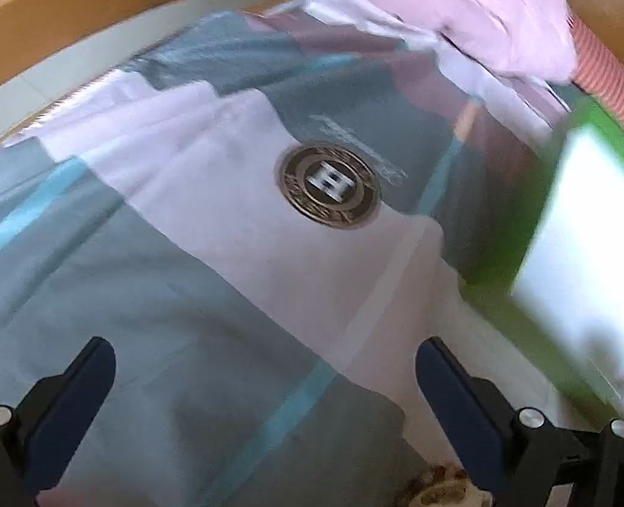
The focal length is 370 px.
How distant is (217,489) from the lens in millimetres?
156

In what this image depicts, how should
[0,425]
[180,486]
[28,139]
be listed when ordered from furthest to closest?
[28,139] → [180,486] → [0,425]

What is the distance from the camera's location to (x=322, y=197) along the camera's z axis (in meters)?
0.268

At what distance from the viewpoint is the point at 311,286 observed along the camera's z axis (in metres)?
0.232

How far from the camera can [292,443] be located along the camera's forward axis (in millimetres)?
182

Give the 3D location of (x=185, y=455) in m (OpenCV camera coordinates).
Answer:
(-0.060, 0.102, 0.159)

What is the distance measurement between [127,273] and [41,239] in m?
0.060

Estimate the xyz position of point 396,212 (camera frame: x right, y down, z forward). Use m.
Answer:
(0.066, -0.032, 0.285)

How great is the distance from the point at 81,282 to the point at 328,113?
0.240 metres

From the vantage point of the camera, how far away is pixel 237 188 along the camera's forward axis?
0.247 m

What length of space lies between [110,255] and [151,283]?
3.1 cm

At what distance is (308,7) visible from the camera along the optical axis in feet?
1.384

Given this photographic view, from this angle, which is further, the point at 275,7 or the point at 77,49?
the point at 275,7

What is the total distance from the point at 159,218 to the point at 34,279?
8.7 cm

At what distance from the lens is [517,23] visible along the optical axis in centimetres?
46.7

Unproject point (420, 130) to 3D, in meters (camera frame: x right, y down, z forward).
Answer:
(0.112, -0.121, 0.348)

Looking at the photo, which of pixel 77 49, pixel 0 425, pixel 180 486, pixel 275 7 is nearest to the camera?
pixel 0 425

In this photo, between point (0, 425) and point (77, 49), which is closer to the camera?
point (0, 425)

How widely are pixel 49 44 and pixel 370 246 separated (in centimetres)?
30.3

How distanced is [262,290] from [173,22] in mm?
308

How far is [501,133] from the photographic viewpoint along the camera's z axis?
413 millimetres

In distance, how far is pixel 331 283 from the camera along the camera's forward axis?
0.779ft

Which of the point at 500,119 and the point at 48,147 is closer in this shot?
the point at 48,147
